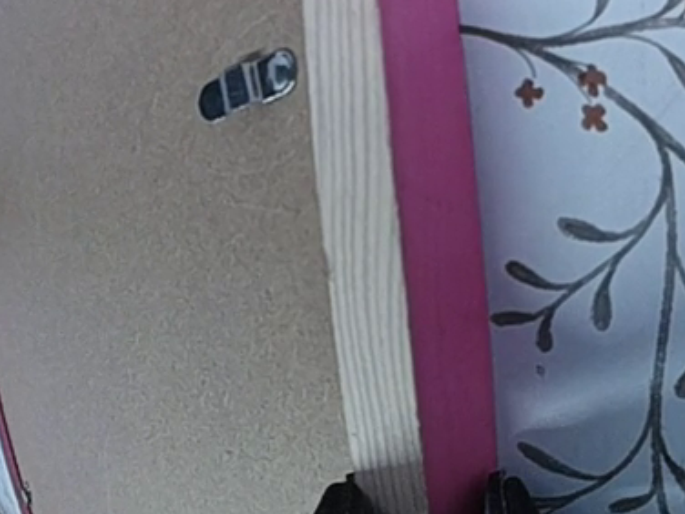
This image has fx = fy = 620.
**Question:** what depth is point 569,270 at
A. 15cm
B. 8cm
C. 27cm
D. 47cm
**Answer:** B

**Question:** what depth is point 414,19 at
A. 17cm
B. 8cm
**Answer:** B

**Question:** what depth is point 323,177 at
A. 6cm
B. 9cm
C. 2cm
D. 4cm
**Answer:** B

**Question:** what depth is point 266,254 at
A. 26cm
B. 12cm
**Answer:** B

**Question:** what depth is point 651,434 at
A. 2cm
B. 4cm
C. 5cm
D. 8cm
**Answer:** D

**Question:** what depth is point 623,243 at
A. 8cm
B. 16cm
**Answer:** A

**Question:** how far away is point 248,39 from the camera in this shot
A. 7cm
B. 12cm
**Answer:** B

